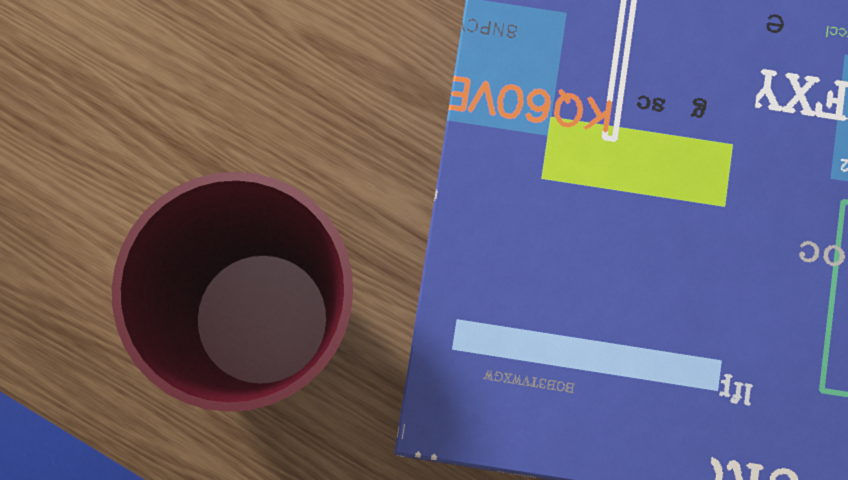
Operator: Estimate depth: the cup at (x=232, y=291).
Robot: The camera is separated from the cup at (x=232, y=291) by 23.0 inches.
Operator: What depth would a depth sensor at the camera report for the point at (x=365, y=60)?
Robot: The z-distance from the camera to the point at (x=365, y=60) is 23.8 inches.
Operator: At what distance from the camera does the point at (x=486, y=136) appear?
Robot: The distance from the camera to the point at (x=486, y=136) comes out to 21.4 inches.
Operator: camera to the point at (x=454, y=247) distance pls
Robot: From the lens, the point at (x=454, y=247) is about 21.1 inches away.
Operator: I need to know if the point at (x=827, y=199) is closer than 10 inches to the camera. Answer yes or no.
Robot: No
